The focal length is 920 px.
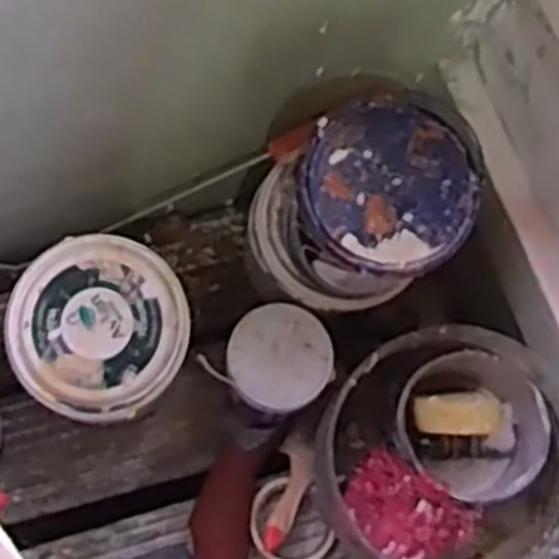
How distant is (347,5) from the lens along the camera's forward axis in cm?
80.9

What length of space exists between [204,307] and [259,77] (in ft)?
1.090

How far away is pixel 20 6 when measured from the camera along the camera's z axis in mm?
655

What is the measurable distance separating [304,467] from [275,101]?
1.304ft

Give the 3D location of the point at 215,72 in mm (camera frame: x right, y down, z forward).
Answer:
(-60, -195, 848)

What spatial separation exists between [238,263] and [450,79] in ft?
1.114

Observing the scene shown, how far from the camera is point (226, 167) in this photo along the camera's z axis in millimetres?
1046

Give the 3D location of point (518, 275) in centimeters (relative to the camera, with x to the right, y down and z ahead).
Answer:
(23.1, -0.6, 92.2)

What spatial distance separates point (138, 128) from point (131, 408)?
275 mm

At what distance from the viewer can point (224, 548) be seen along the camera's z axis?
0.985 m

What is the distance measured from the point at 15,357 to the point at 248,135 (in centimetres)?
34.1

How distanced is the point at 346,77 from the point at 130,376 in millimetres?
370

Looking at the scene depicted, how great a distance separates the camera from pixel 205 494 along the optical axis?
3.292ft

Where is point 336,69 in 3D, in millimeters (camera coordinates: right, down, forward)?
(56, -211, 915)

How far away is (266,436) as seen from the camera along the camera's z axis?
104.2cm

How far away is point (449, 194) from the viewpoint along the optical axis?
794 mm

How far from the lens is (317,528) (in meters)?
1.048

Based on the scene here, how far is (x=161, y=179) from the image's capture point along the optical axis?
1.029 m
